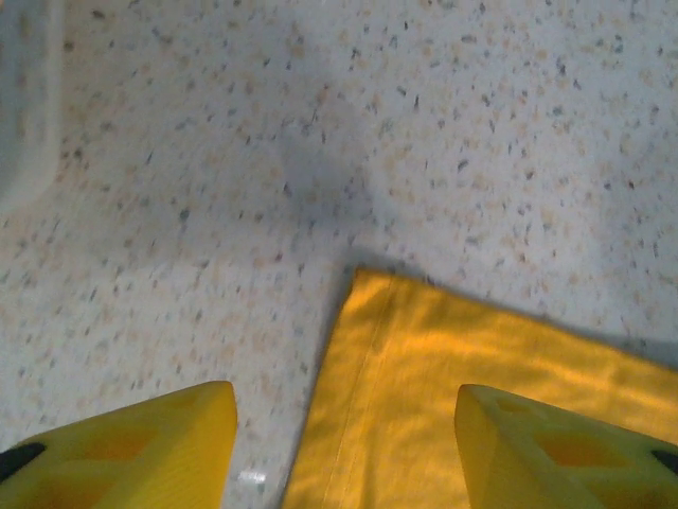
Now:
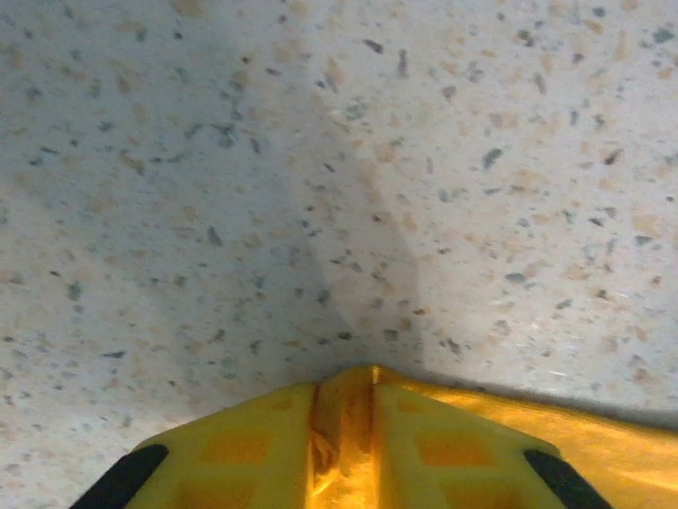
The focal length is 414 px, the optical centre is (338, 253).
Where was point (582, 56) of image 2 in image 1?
[515, 116]
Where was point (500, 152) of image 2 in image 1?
[467, 162]
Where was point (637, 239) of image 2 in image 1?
[543, 226]
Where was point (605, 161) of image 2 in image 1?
[526, 176]
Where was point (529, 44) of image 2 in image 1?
[487, 104]
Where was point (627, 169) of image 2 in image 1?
[538, 183]
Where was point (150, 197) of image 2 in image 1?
[251, 160]
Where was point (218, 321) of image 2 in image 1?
[280, 248]
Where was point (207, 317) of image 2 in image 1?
[272, 244]
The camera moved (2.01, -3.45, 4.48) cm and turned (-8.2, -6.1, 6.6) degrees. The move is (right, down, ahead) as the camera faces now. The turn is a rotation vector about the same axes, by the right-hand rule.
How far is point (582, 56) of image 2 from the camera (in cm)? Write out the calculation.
Same point in image 1: (515, 116)
Lens distortion: small
Without the rotation = (515, 116) rotated by (8.2, 6.1, -6.6) degrees = (561, 12)
Disparity in y = 12 - 56 = -44 px
Pixels from centre = 12 - 253 = -241 px
Depth = (focal length · move down - pixels from centre · move ahead) / disparity = (414 · (-3.45) - (-241) · 4.48) / (-44) = (-1428.3 - (-1079.68)) / (-44) = -348.62 / (-44) = 7.9 cm
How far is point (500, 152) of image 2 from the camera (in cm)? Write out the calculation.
Same point in image 1: (467, 162)
Lens distortion: small
Without the rotation = (467, 162) rotated by (8.2, 6.1, -6.6) degrees = (509, 74)
Disparity in y = 74 - 152 = -78 px
Pixels from centre = 74 - 253 = -179 px
Depth = (focal length · move down - pixels from centre · move ahead) / disparity = (414 · (-3.45) - (-179) · 4.48) / (-78) = (-1428.3 - (-801.92)) / (-78) = -626.38 / (-78) = 8.0 cm
